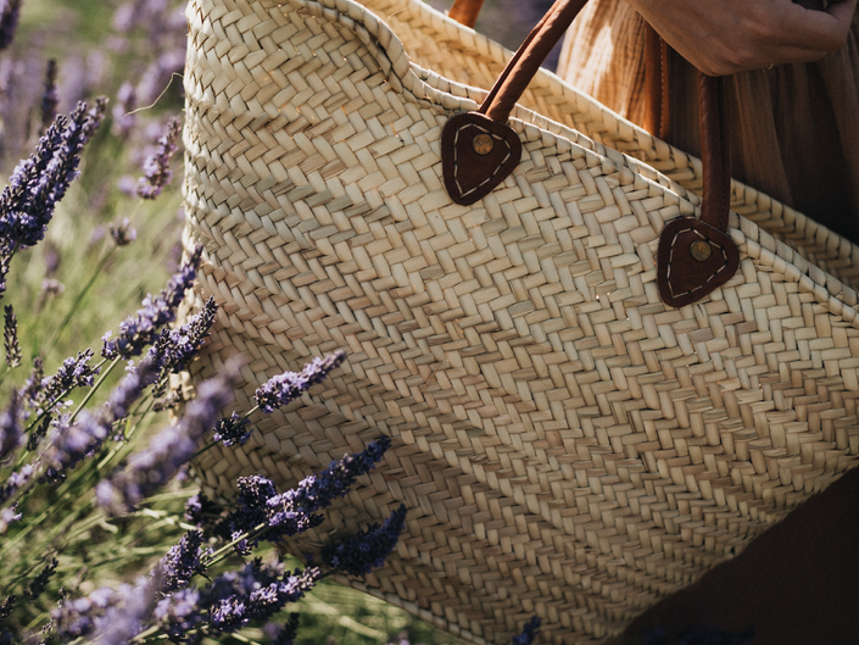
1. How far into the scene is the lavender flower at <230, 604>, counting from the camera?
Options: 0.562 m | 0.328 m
0.562 m
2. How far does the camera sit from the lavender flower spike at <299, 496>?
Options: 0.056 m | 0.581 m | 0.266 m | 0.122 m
0.581 m
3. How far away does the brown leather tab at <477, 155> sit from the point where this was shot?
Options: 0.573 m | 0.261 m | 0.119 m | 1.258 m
0.573 m
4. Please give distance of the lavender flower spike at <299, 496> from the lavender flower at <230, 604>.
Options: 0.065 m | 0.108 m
0.065 m
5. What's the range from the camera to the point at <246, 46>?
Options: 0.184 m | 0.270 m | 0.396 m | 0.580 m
0.580 m
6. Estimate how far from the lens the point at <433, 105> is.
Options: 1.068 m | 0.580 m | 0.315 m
0.580 m
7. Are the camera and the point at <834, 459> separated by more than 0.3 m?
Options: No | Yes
Yes
